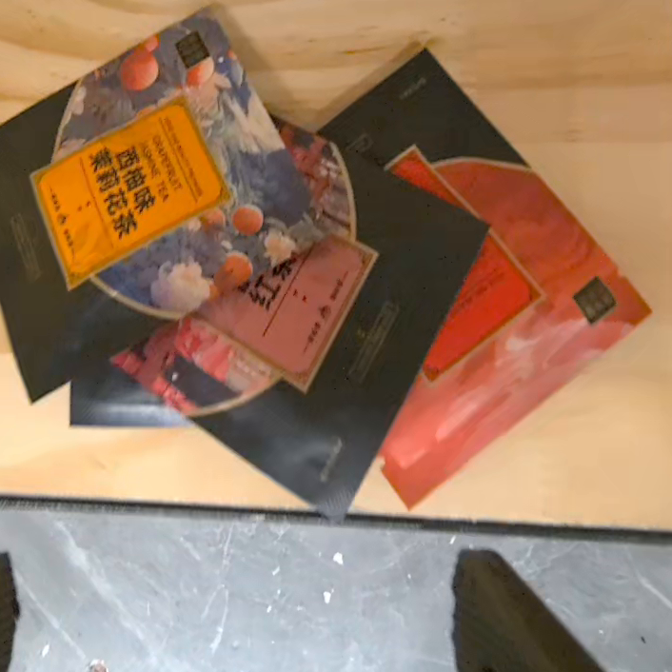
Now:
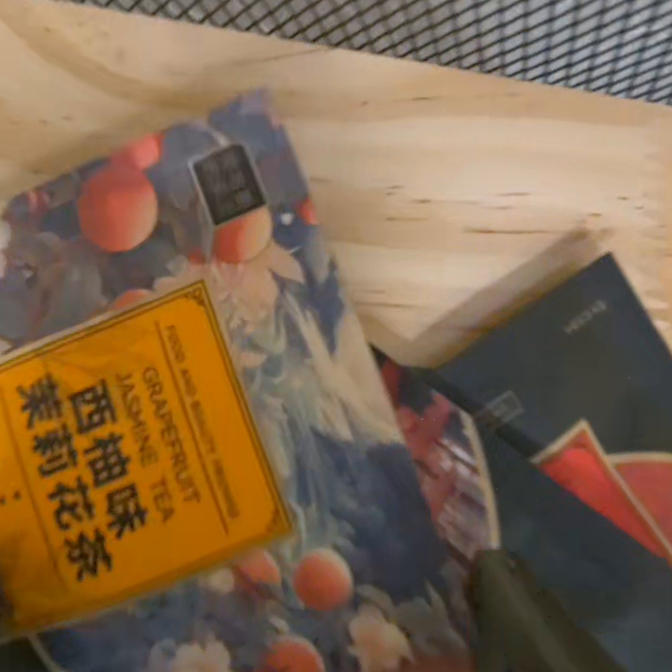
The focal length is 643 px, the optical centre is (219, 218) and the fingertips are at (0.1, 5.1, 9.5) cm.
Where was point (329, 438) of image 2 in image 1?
[247, 153]
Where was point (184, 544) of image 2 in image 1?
[174, 211]
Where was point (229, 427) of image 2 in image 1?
[196, 154]
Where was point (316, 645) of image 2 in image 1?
[246, 255]
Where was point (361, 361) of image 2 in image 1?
[262, 116]
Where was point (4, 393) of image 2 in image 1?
[82, 160]
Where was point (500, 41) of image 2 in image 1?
out of view
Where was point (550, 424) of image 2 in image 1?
[393, 149]
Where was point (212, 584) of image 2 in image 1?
[189, 227]
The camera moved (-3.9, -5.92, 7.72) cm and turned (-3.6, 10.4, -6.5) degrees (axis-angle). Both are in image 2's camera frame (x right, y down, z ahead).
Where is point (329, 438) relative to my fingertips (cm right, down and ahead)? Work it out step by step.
In image 1: (247, 153)
Lens distortion: small
Corrected for the turn = (247, 153) rotated by (3.6, -10.4, 6.5) degrees = (139, 108)
Shift in y = 108 − 438 = -330 px
Pixels from centre = 108 − 218 = -110 px
Depth = (focal length × move down − pixels from centre × move ahead) ÷ shift = (643 × (-5.92) − (-110) × 7.72) ÷ (-330) = (-3806.56 − (-849.2)) ÷ (-330) = -2957.36 ÷ (-330) = 9.0 cm
Right of the camera ≈ 1.5 cm
Down from the camera ≈ 2.9 cm
From the fingertips = (right, down, depth) − fingertips = (1.5, 2.9, 9.0) − (0.1, 5.1, 9.5) = (1.4, -2.2, -0.5) cm
Would closing now pinch that exact spot? no
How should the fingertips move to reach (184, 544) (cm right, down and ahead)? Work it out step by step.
In image 1: (174, 211)
Lens distortion: small
Corrected for the turn = (174, 211) rotated by (3.6, -10.4, 6.5) degrees = (57, 158)
Shift in y = 158 − 544 = -386 px
Pixels from centre = 158 − 218 = -60 px
Depth = (focal length × move down − pixels from centre × move ahead) ÷ shift = (643 × (-5.92) − (-60) × 7.72) ÷ (-386) = (-3806.56 − (-463.2)) ÷ (-386) = -3343.36 ÷ (-386) = 8.7 cm
Right of the camera ≈ -0.5 cm
Down from the camera ≈ 4.1 cm
From the fingertips = (right, down, depth) − fingertips = (-0.5, 4.1, 8.7) − (0.1, 5.1, 9.5) = (-0.6, -1.0, -0.8) cm
Would closing now pinch that exact spot? maybe
